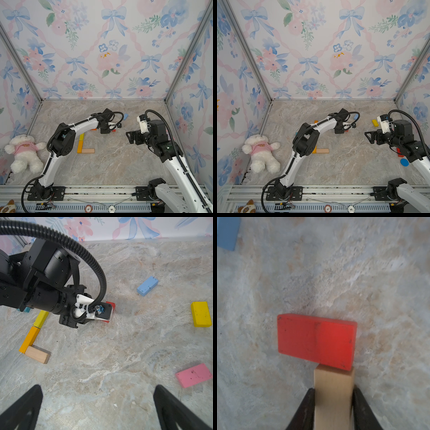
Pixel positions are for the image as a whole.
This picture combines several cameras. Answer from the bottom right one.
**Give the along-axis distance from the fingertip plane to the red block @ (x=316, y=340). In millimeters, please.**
Estimated 8 mm.

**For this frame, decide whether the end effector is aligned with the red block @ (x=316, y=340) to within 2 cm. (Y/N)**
N

